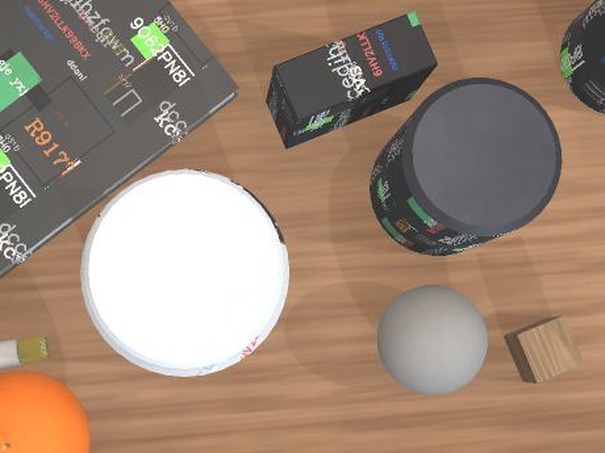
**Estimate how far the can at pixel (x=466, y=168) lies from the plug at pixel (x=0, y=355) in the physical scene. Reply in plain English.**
approx 25.8 centimetres

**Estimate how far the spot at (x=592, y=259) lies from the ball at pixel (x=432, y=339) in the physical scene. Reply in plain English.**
approx 12.5 centimetres

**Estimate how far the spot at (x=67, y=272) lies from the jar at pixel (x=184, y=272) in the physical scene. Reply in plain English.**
approx 16.6 centimetres

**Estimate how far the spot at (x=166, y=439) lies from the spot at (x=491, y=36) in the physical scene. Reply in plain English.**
approx 28.8 centimetres

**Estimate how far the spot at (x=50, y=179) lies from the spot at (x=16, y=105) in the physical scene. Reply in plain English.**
approx 4.4 centimetres

